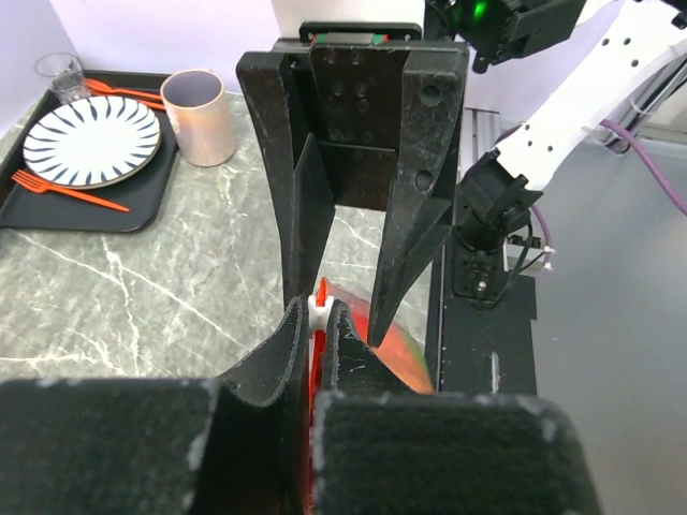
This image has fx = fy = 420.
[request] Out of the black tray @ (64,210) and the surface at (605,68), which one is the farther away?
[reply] the black tray @ (64,210)
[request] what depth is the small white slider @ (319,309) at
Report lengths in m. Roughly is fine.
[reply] 0.13 meters
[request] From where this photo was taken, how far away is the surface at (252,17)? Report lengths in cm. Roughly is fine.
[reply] 68 centimeters
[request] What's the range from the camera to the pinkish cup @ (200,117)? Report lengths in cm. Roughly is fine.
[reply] 58 centimeters
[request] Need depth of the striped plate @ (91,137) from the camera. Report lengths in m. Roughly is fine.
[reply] 0.67 meters
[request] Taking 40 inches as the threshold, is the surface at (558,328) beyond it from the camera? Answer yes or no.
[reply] no
